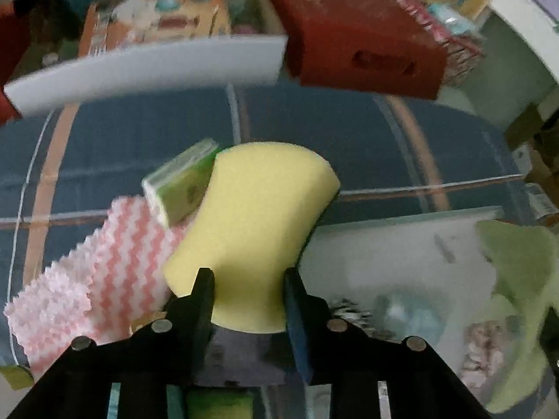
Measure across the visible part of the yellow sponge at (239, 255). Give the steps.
Real size: about 10.1 cm
Edge pixels: (214, 323), (283, 143)
Size in pixels = sqrt((283 - 214)^2 + (323 - 143)^2) = 193 px
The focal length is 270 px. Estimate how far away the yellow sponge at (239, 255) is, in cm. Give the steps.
Depth = focal length * real size / size in pixels = 270 * 10.1 / 193 = 14.1 cm
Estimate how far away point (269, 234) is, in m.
0.128
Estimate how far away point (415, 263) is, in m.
0.219
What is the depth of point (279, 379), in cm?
16.2
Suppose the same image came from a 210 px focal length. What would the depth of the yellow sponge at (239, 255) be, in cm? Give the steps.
Depth = focal length * real size / size in pixels = 210 * 10.1 / 193 = 11.0 cm
